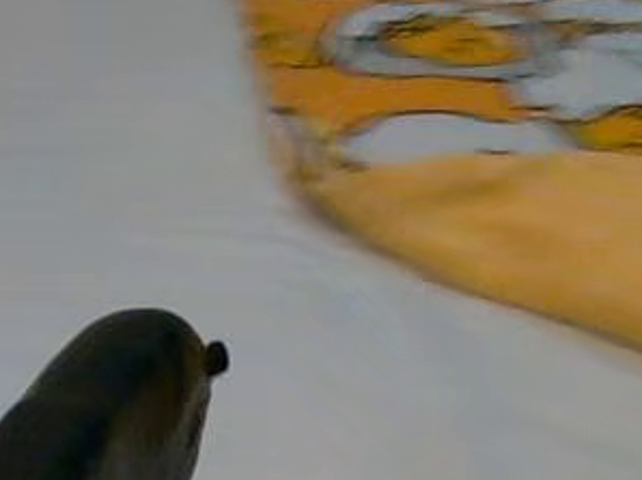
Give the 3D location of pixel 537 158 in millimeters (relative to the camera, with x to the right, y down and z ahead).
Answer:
(107, -40, 427)

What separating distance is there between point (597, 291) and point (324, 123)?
0.217 metres

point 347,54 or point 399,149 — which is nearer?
point 399,149

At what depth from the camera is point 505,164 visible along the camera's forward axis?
42.8 centimetres

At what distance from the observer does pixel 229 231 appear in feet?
1.453

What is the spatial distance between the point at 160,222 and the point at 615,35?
1.371 feet

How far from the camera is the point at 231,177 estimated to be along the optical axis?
1.619 feet

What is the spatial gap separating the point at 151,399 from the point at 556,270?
1.037ft

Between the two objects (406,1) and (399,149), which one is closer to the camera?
(399,149)

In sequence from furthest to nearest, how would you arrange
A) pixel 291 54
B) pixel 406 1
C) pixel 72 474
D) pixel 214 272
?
pixel 406 1
pixel 291 54
pixel 214 272
pixel 72 474

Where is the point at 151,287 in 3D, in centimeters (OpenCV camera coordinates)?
(-7.5, 2.2, 40.3)

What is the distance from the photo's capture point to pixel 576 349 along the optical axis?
35.3 centimetres

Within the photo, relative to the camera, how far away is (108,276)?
1.348ft

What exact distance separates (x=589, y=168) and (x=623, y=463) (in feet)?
0.531

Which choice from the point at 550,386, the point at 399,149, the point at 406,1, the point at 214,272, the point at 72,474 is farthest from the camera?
the point at 406,1

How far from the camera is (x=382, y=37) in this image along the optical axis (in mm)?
672

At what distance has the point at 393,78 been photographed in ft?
1.945

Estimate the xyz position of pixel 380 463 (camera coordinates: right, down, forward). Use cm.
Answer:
(2.1, 8.0, 30.6)

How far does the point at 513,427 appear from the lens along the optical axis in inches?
12.50

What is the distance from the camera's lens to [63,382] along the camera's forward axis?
82 millimetres

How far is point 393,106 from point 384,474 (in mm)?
299

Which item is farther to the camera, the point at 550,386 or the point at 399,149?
the point at 399,149

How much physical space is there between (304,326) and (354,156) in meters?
0.139
